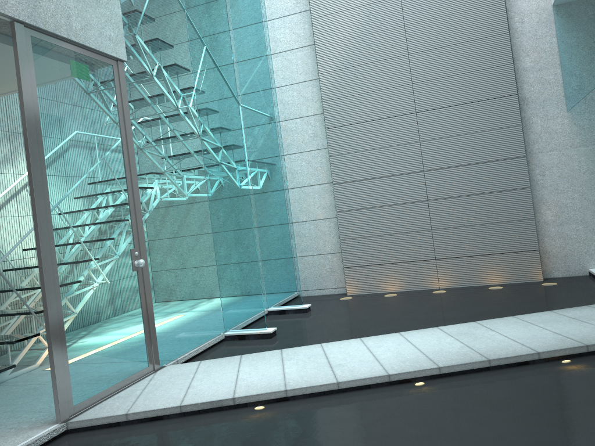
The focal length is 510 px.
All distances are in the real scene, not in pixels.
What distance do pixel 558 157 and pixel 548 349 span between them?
3003 millimetres

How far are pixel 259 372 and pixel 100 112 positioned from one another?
72.5 inches

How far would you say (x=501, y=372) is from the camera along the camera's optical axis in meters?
2.67

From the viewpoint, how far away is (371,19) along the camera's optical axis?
18.2 feet

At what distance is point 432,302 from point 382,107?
6.99 ft

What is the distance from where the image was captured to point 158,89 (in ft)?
12.5

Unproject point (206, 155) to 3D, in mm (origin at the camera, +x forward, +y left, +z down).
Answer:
(4297, 759, -411)

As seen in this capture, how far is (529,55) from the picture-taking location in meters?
5.23

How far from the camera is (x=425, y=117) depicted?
5389 mm

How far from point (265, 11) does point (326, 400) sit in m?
3.87

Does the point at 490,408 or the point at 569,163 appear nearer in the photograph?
the point at 490,408

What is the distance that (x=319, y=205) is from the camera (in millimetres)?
5960

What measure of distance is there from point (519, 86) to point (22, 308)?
204 inches

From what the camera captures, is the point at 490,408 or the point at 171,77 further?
the point at 171,77

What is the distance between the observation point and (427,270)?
541cm

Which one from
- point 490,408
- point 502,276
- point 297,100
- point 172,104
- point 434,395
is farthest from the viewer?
point 297,100

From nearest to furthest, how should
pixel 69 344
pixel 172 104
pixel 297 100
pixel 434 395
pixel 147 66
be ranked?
pixel 434 395, pixel 69 344, pixel 147 66, pixel 172 104, pixel 297 100

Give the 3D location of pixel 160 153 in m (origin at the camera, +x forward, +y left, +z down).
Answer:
(3.71, 0.99, -0.37)

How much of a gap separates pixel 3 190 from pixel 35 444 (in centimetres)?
305

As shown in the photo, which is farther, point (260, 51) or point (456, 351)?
point (260, 51)

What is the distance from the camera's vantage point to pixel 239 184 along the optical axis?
420 centimetres

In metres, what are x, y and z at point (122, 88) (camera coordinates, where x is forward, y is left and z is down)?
(3.38, 1.15, -0.77)

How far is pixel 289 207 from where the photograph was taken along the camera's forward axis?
507cm
